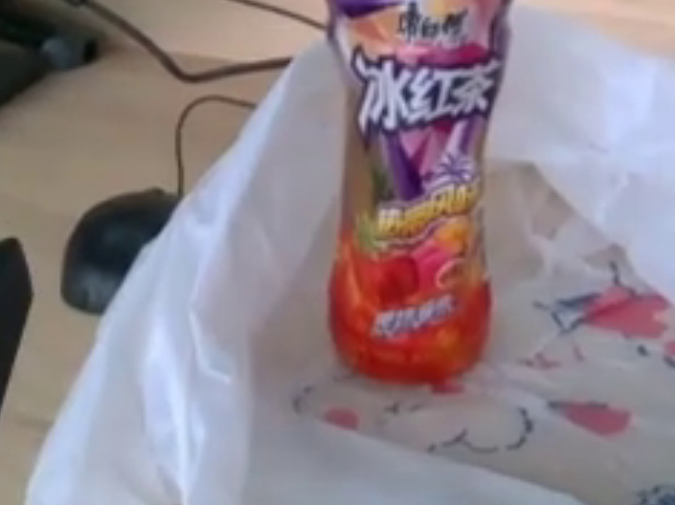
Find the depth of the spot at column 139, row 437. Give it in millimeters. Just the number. 291
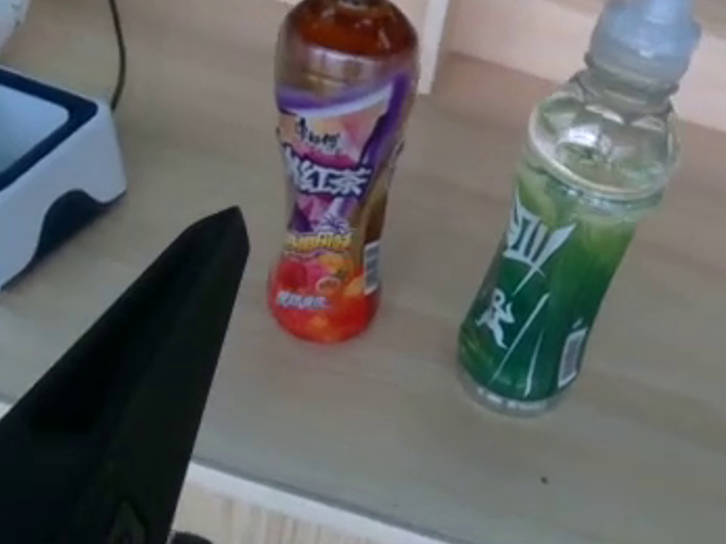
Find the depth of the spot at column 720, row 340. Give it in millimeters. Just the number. 450
